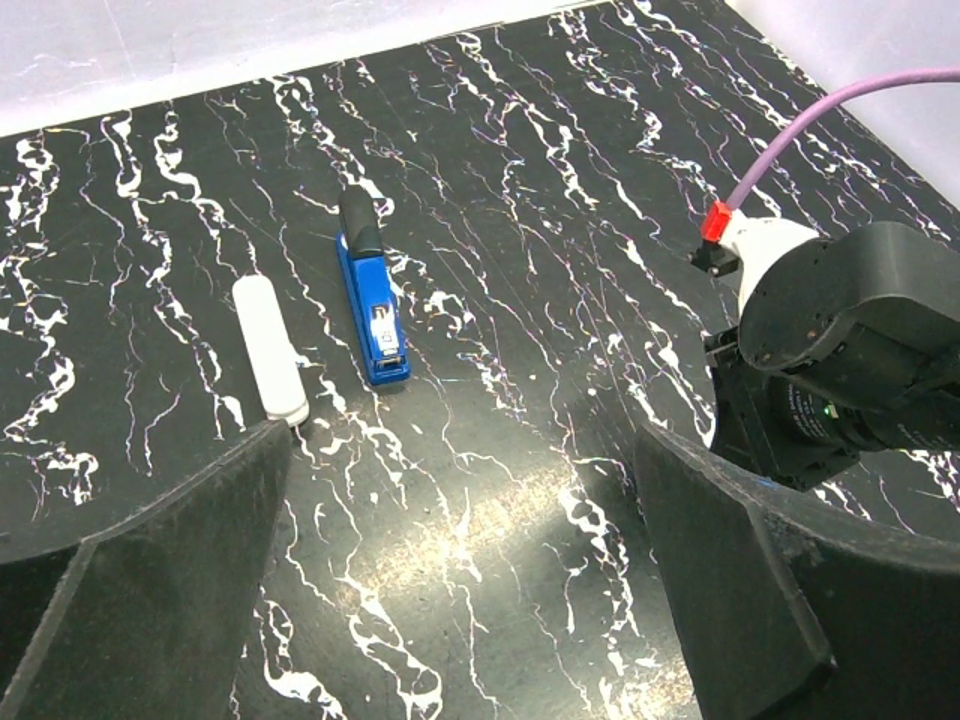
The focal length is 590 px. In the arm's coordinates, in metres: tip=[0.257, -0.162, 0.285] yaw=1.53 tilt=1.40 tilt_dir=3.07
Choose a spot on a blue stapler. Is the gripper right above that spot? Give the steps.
Blue stapler: pixel (357, 240)
Where the gripper would land: (405, 598)
Offset right in the picture ≈ -0.053 m
Offset up in the picture ≈ 0.248 m
Picture right, in the arm's axes = (cos(yaw), sin(yaw)) = (cos(1.53), sin(1.53)) = (0.041, 0.999)
Picture up, in the arm's axes = (-sin(yaw), cos(yaw)) = (-0.999, 0.041)
Move = offset right * picture right + offset up * picture up = -0.053 * (0.041, 0.999) + 0.248 * (-0.999, 0.041) = (-0.250, -0.043) m
Target = tip + move = (0.257, -0.162) + (-0.250, -0.043) = (0.007, -0.205) m
Length of the move = sqrt((-0.250)^2 + (-0.043)^2) = 0.254 m
Lined up (within 0.02 m)? 0.254 >= 0.02, so no
